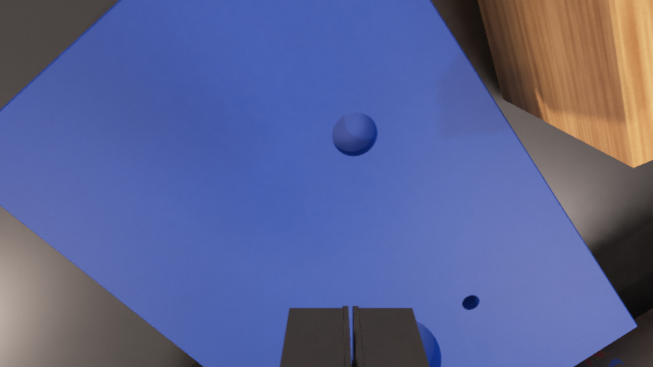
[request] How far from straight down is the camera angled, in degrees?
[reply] Roughly 24°.
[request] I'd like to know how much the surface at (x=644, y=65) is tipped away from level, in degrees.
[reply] Roughly 0°.
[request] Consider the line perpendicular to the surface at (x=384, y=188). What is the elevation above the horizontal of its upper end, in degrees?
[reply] Roughly 90°.
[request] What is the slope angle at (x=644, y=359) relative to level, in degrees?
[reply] Roughly 86°.
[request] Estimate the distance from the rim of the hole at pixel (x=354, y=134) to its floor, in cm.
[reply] Roughly 0.4 centimetres.
